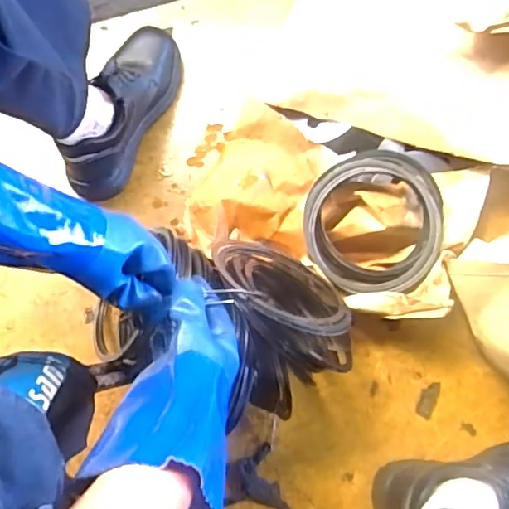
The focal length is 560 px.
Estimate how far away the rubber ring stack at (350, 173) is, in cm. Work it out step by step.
Opposite edges: (373, 150), (373, 293)
Physical span ≈ 18.7 cm
Apparent span = 293 - 150 = 143 px
Depth = focal length × physical span / apparent span = 560 × 18.7 / 143 = 73.2 cm
